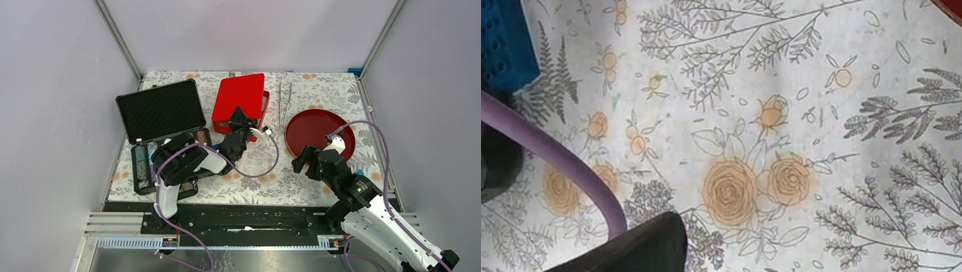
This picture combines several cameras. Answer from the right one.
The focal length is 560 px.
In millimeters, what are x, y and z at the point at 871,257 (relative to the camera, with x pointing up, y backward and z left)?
(-63, -277, -77)

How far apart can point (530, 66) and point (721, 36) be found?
6.49 inches

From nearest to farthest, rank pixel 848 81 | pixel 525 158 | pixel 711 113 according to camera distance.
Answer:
pixel 848 81 < pixel 711 113 < pixel 525 158

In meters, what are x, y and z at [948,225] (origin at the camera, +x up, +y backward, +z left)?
(-0.043, -0.252, -0.109)

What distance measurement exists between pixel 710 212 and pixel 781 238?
52 mm

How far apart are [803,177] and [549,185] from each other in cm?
21.0

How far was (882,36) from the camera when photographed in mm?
274

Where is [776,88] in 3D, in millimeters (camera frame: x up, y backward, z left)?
(27, -313, -32)

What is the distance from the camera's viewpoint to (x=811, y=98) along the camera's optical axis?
29.9cm

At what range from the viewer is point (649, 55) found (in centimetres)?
37.1

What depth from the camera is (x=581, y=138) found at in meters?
0.411

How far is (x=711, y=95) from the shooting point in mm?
341

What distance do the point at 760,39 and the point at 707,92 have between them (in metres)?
0.048

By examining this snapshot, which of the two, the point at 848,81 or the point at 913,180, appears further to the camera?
the point at 848,81

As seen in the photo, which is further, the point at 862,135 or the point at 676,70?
the point at 676,70

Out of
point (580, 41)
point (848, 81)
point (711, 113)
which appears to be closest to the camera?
point (848, 81)

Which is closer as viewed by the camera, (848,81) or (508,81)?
(848,81)

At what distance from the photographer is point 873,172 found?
27.6 centimetres

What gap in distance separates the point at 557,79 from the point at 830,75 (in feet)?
0.711

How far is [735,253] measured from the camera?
0.331 meters

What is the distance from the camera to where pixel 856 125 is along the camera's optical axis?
0.283 meters

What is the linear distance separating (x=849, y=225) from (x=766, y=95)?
0.087 m

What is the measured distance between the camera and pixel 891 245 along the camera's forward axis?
27.0 cm
